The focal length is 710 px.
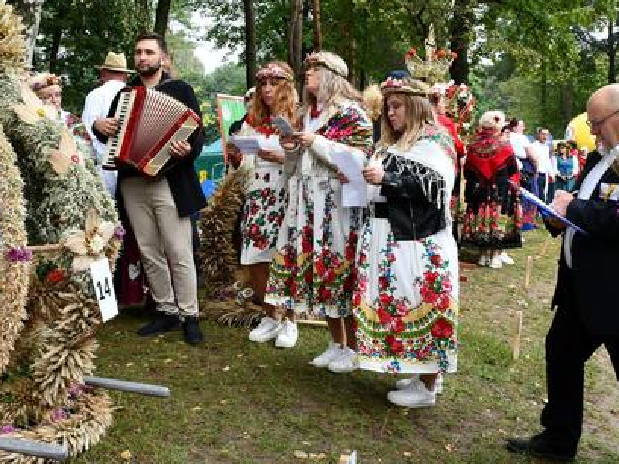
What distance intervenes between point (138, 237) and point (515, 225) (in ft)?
22.0

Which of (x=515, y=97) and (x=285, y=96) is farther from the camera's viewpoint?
(x=515, y=97)

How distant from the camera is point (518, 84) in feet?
169

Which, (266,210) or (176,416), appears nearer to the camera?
(176,416)

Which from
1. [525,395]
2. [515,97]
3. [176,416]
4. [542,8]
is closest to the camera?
[176,416]

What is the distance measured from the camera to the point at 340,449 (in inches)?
154

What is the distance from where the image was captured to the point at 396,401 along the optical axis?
14.9 feet

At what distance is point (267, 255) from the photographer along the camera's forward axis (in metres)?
5.75

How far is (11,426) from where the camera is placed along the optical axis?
3353 mm

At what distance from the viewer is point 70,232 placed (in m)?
3.38

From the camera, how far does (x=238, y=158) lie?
21.3 feet

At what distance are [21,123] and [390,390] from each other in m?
2.90

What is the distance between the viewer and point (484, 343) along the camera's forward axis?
20.1ft

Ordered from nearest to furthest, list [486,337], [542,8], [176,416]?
[176,416]
[486,337]
[542,8]

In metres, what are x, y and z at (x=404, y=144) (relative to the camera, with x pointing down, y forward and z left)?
(-0.53, 4.29, -0.57)

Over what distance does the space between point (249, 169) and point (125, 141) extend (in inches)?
63.0

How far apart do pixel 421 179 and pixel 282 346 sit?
6.75ft

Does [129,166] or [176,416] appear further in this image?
[129,166]

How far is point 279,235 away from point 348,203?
0.93 metres

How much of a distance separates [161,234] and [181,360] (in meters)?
0.97

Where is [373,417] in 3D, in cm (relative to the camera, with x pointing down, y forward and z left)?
(112, 437, -39)

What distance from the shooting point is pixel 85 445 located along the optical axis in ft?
11.6

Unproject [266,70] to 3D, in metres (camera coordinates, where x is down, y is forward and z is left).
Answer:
(-1.26, 5.45, 0.34)
